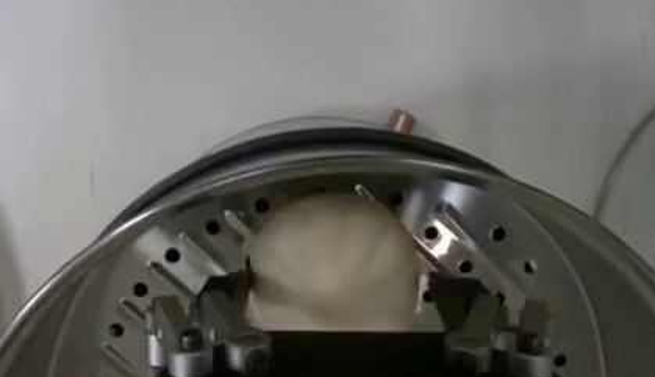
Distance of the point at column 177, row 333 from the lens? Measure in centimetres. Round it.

around 15 cm

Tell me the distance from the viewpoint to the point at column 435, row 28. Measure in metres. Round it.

around 0.37 m

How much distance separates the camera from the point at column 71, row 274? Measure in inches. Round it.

around 7 in

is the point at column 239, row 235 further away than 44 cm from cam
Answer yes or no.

no

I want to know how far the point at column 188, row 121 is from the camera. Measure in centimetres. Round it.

around 37 cm

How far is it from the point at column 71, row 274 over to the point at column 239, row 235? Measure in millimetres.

around 75 mm

